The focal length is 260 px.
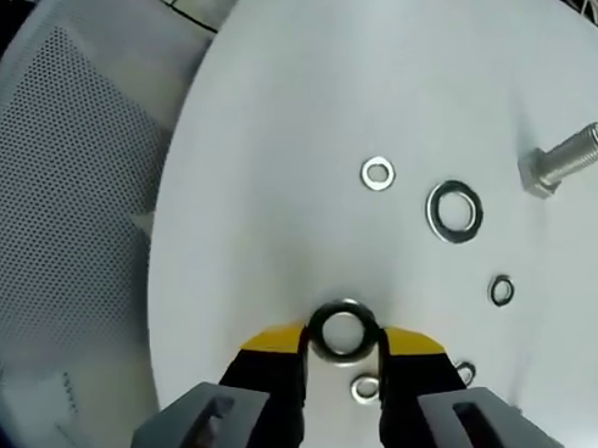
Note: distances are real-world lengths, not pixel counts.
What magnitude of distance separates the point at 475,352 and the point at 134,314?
21.6 centimetres

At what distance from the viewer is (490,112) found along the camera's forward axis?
0.12m

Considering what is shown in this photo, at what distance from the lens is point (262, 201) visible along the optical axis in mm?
137

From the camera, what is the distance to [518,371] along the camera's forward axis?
9.4 centimetres

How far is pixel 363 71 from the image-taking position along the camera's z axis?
0.14 m

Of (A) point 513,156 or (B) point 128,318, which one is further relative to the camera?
(B) point 128,318

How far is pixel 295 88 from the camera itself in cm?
14.6

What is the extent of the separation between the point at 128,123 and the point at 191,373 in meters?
0.17

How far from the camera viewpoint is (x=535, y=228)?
0.350 feet

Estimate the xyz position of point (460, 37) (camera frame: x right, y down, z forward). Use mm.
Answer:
(122, -150, 135)

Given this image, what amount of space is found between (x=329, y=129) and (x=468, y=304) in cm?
12.2

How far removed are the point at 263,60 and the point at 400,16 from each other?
0.12 meters

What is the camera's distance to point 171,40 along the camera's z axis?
0.500ft

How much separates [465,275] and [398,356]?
64 millimetres

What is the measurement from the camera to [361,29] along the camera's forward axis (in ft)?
0.48

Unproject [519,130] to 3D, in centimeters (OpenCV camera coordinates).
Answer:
(14.4, -6.3, 11.7)

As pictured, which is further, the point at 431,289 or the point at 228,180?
the point at 228,180

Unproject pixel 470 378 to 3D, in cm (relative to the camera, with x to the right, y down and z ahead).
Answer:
(9.1, 8.7, 10.1)

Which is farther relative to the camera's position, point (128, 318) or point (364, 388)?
point (128, 318)

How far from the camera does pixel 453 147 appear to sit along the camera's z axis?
0.405 feet

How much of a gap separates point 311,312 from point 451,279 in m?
0.07
